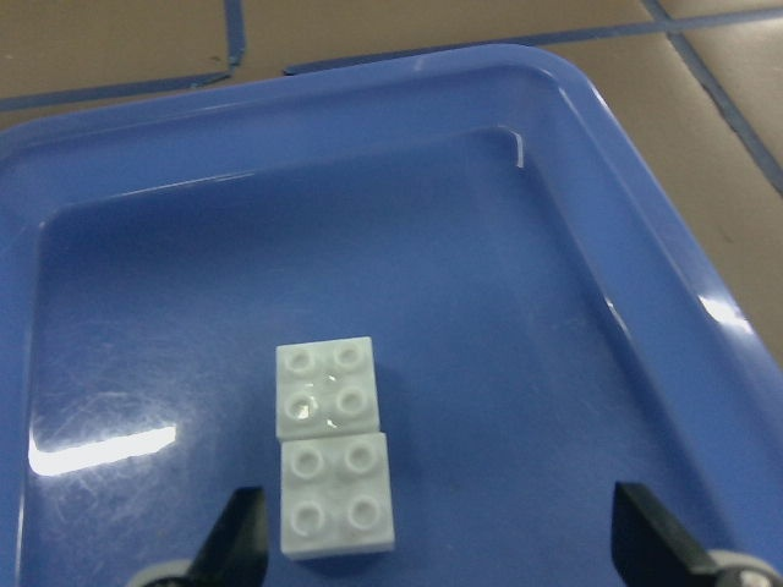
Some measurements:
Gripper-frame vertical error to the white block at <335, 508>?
down 0.3 centimeters
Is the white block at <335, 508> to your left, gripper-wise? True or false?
true
